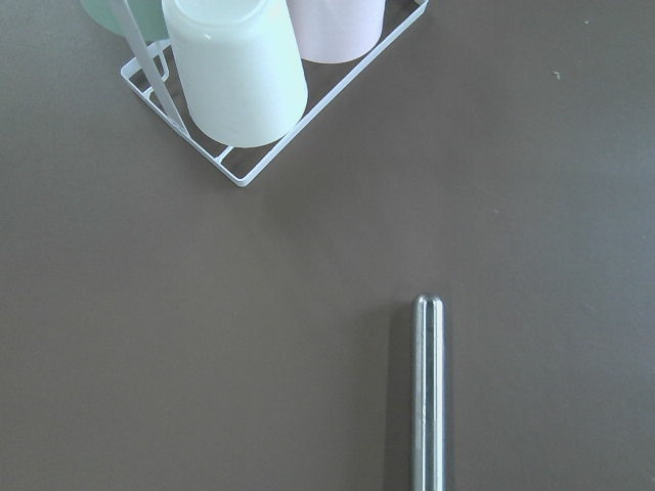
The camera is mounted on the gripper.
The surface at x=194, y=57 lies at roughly 227mm from the camera.
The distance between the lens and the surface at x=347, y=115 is 389mm.
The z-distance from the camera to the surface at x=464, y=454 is 346mm.
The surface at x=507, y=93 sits 404mm from the camera.
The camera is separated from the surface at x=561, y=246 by 382mm.
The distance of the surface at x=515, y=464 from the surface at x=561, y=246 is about 172mm.
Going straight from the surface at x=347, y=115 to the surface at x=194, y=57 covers 181mm.
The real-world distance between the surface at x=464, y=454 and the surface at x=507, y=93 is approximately 293mm.
